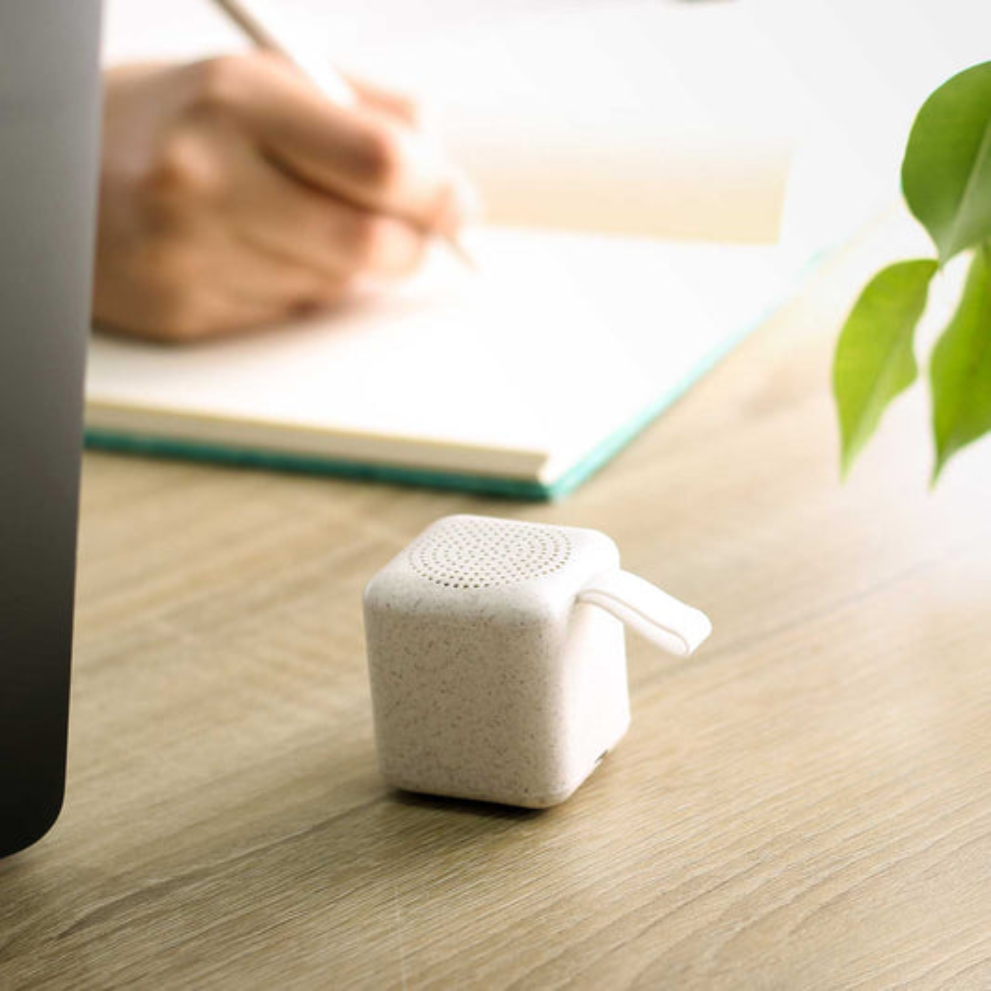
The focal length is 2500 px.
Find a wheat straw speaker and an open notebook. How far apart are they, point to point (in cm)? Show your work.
Wheat straw speaker: at (506, 657), depth: about 55.1 cm
Open notebook: at (454, 369), depth: about 78.1 cm
Gap in the image plane: about 7.7 cm
Depth gap = 78.1 - 55.1 = 23.0 cm
Straight-line distance = sqrt(gap in the image plane^2 + depth gap^2) = sqrt(7.7^2 + 23.0^2) = 24.3 cm
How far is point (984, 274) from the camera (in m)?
0.551
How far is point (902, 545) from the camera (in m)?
0.681
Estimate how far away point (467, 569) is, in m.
0.562
